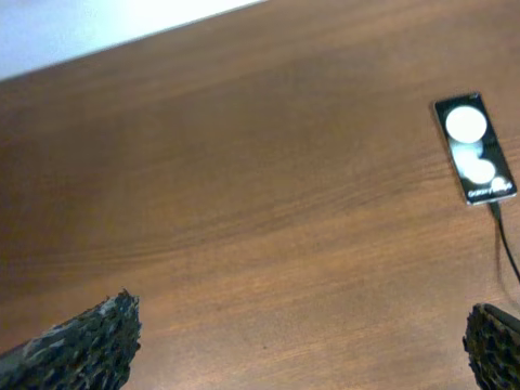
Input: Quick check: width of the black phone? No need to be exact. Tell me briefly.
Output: Maybe 0.07 metres.
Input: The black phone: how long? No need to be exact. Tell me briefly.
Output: 0.17 metres or so.
